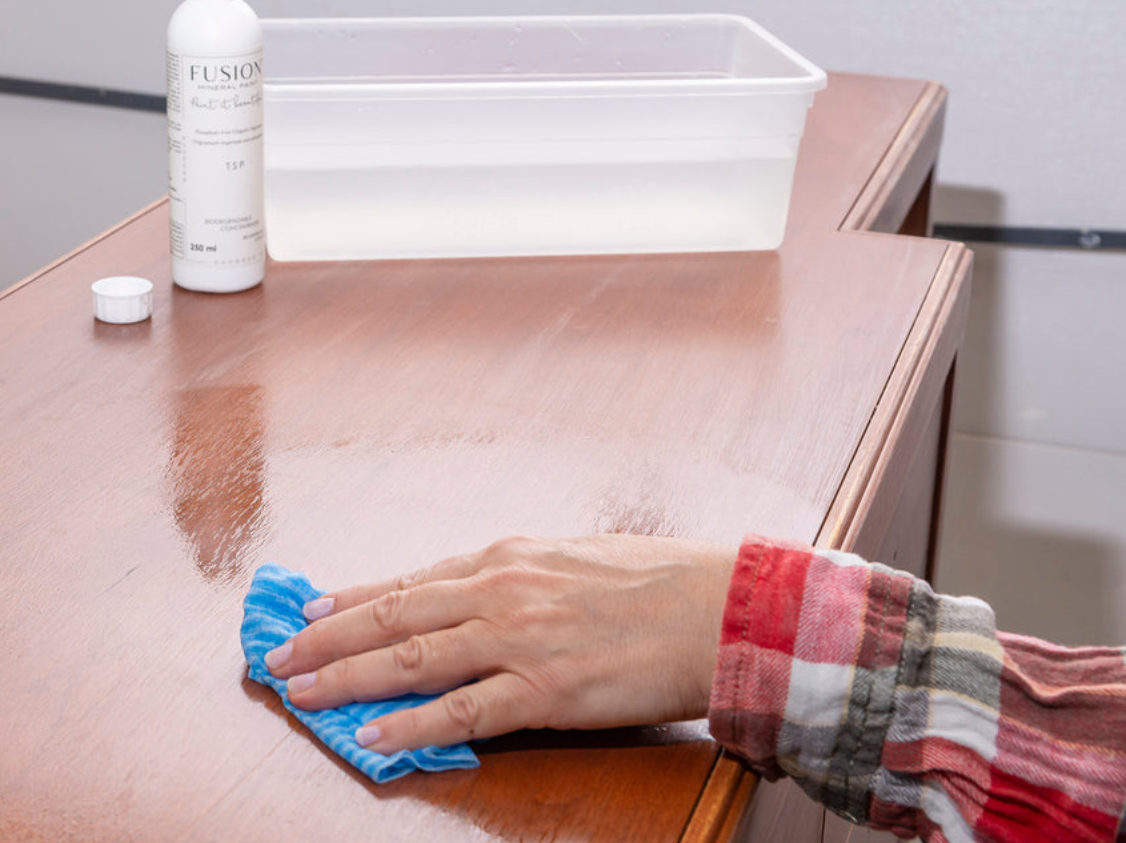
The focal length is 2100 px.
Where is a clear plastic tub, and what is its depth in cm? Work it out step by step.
Pixel: (531, 137)
Edges: (268, 141), (800, 129)
Apparent span = √((800 − 268)² + (141 − 129)²) = 532 px
Physical span ≈ 29.7 cm
Distance from the camera = focal length × physical span ÷ apparent span = 2100 × 29.7 ÷ 532 = 117.2 cm
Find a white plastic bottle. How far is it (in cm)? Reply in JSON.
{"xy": [215, 137], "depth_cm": 107.1}
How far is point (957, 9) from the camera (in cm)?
159.8
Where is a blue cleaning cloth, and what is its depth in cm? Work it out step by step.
Pixel: (347, 719)
Edges: (249, 591), (409, 769)
Apparent span = √((409 − 249)² + (769 − 591)²) = 239 px
Physical span ≈ 9.3 cm
Distance from the camera = focal length × physical span ÷ apparent span = 2100 × 9.3 ÷ 239 = 81.7 cm
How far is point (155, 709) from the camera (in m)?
0.80
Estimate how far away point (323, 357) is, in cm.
106.0
